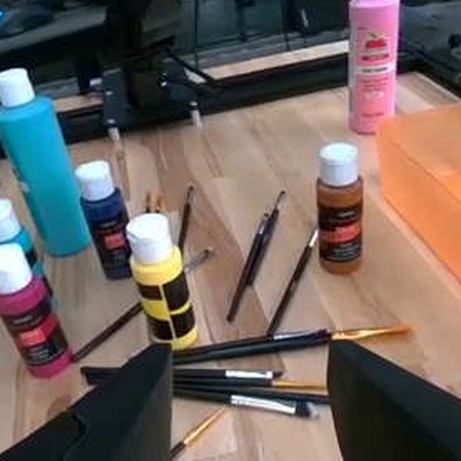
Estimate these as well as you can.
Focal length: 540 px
Query: Going left to right through the image, is the pink-red bottle at column 376, row 5 the first of the pink-red bottle at column 376, row 5 and the white cap at column 5, row 268 you would count?
Result: no
Query: Switching this landscape shot to portrait by rotating it 90 degrees to the right, is the brown bottle at column 339, row 184 below or above the yellow bottle at column 154, row 251?
Result: below
Query: Which way should I push the brown bottle at column 339, row 184 to get it farther from the white cap at column 5, row 268: right or left, from the camera's view?
Result: right
Query: After exchanging the positions of the pink-red bottle at column 376, row 5 and the yellow bottle at column 154, row 251, would the camera see the yellow bottle at column 154, row 251 as the more distant of the two?
Result: yes
Query: Would a coin placed midway between the pink-red bottle at column 376, row 5 and the yellow bottle at column 154, row 251 be on the right of the yellow bottle at column 154, row 251 in the photo?
Result: yes
Query: Which would a tape measure from the camera show a bigger reading for, the pink-red bottle at column 376, row 5 or the yellow bottle at column 154, row 251?
Result: the pink-red bottle
